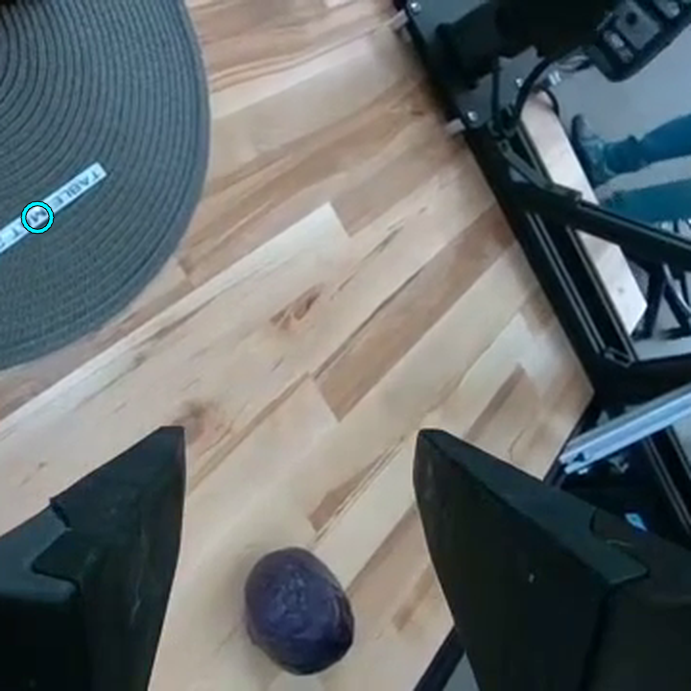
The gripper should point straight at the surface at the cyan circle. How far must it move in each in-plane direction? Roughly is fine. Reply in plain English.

Move 129 mm left and 9 mm up.

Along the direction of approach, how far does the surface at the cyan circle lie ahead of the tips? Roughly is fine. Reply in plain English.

Estimated 243 mm.

